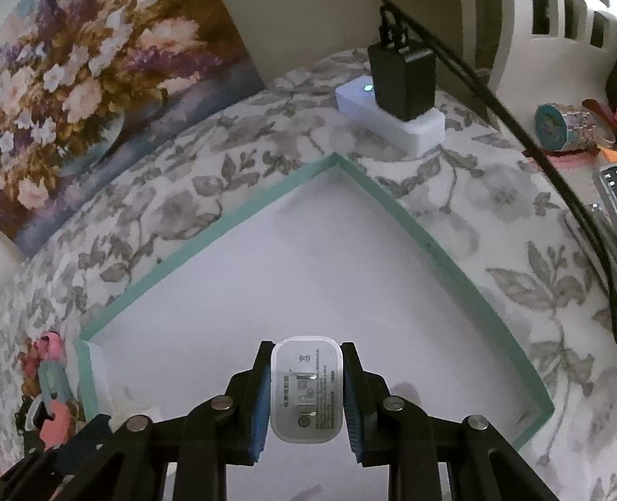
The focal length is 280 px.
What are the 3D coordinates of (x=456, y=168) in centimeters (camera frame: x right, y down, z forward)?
(12.8, -7.4, 21.6)

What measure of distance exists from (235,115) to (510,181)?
336 mm

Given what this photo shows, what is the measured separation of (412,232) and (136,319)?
24.2 centimetres

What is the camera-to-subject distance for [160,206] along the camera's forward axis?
29.1 cm

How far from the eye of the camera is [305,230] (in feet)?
0.703

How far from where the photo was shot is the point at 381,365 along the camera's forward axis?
0.506 ft

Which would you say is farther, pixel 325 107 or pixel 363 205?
pixel 325 107

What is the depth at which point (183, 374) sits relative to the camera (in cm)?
18.2

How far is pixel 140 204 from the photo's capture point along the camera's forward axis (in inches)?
12.19

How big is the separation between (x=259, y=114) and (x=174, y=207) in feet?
0.522

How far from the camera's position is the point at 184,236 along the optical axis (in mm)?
255

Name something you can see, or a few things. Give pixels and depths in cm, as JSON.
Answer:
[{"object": "white power strip", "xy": [418, 129], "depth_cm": 21.4}, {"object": "white plug-in charger", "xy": [305, 388], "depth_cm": 9.3}, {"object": "black adapter", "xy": [399, 84], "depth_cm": 18.7}]

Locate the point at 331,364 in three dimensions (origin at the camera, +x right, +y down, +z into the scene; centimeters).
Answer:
(0.8, 4.1, 9.6)

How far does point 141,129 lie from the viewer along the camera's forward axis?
0.346m

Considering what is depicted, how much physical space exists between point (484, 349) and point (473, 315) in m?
0.023

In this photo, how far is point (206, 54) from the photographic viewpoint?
30.5cm

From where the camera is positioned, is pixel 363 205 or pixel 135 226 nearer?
pixel 363 205

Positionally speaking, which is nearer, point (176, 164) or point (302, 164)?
point (302, 164)
